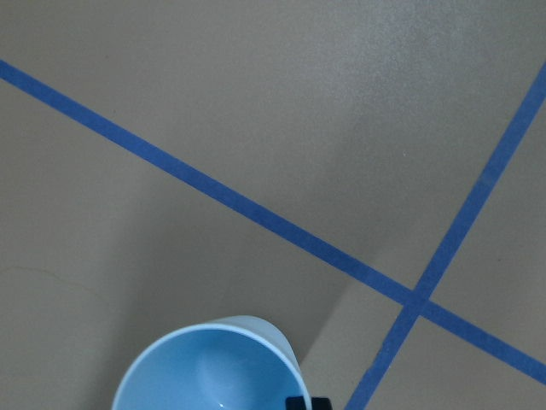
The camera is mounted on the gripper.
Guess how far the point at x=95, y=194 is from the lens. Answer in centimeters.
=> Approx. 23.3 centimeters.
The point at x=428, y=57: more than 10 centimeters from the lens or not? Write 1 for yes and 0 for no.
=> 1
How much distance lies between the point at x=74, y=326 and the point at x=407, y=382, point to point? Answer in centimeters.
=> Approx. 19.8 centimeters.
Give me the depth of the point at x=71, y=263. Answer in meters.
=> Approx. 0.235 meters.
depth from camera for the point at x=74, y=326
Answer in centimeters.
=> Approx. 23.6 centimeters.
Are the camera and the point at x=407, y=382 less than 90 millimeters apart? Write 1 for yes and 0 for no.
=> 0
